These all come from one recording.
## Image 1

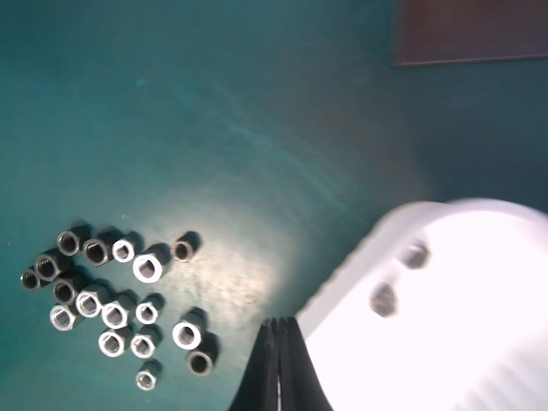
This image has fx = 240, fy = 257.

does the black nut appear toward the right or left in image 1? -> Left
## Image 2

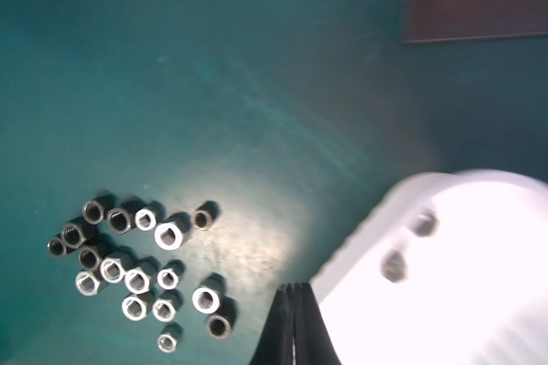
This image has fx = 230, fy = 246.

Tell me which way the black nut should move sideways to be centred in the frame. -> Right
